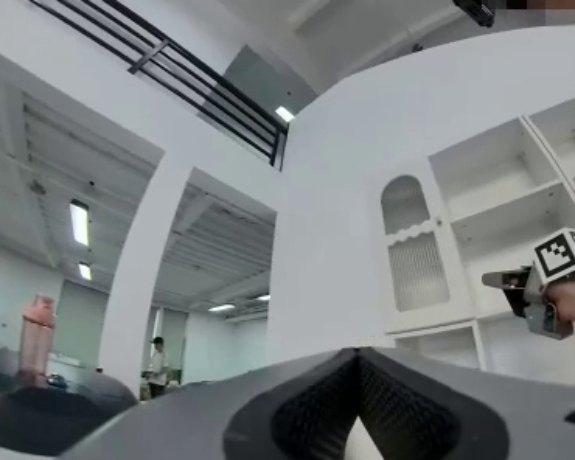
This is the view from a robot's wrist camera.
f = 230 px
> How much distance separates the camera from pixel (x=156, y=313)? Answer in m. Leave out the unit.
6.195
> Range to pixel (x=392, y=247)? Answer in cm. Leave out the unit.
78.5
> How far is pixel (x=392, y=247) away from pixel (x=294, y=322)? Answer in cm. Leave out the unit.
87.2
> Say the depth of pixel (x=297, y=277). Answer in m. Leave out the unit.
1.536
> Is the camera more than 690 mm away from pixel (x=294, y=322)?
yes
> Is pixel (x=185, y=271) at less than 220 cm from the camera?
no
